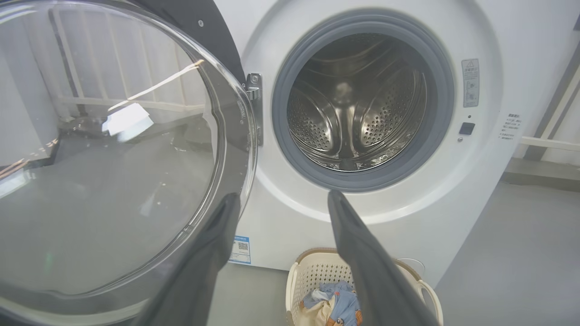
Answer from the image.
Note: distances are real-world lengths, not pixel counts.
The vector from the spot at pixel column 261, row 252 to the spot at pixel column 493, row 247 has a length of 85.8 cm.
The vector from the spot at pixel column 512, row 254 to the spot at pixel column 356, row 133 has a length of 71.9 cm.
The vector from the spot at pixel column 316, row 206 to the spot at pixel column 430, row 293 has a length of 30.2 cm.
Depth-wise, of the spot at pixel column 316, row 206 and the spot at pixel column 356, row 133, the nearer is the spot at pixel column 316, row 206.
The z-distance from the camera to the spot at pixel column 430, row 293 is 46.2 cm.
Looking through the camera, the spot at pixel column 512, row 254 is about 76.9 cm away.
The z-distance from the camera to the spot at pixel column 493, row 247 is 79.9 cm.
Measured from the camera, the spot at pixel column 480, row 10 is 31.4 cm away.
